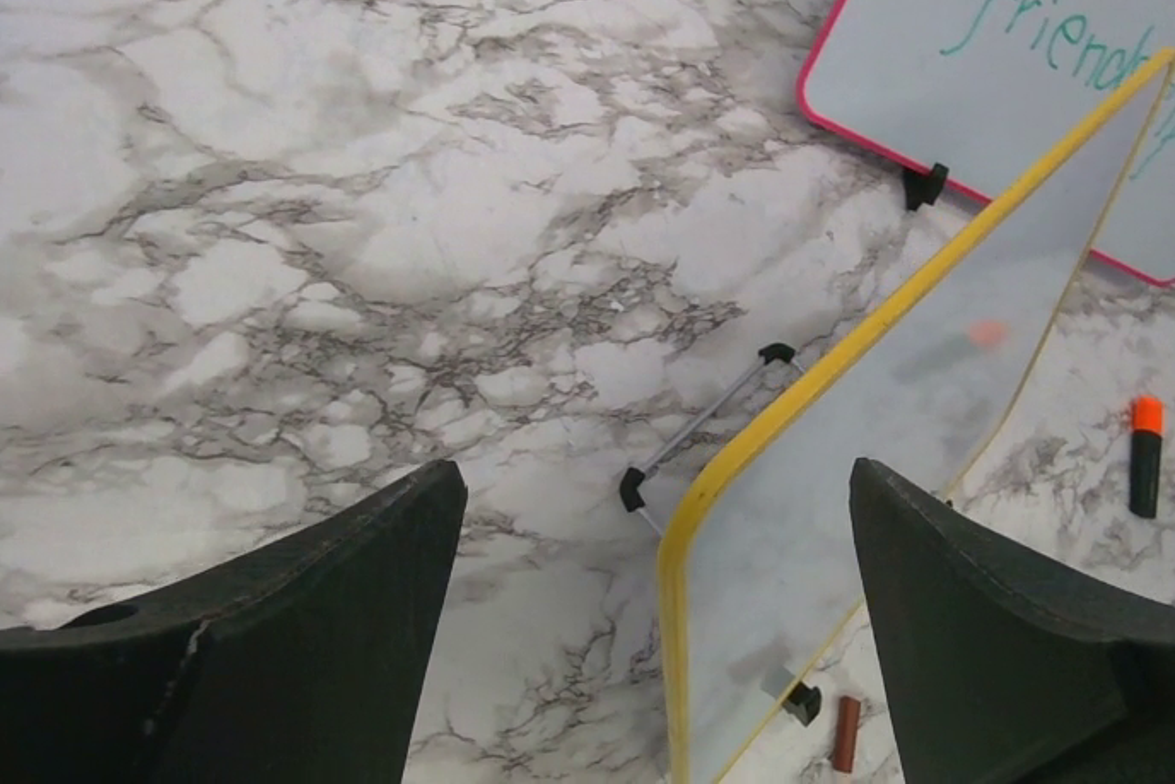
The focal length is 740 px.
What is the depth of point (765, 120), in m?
0.547
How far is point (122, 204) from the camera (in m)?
0.351
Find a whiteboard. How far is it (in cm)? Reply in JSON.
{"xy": [972, 53], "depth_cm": 52.9}
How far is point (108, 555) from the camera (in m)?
0.314
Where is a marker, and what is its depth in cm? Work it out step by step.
Pixel: (1148, 415)
Edge pixels: (1142, 516), (1149, 397)
Apparent span = sqrt((1149 - 1142)^2 + (516 - 397)^2) = 119 px
Real span: about 10.6 cm
Distance = focal length * real span / apparent span = 740 * 10.6 / 119 = 65.9 cm
